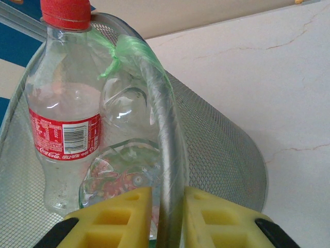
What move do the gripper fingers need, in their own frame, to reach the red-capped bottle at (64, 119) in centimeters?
left: 7.9 centimetres, up: 0.6 centimetres and forward: 7.1 centimetres
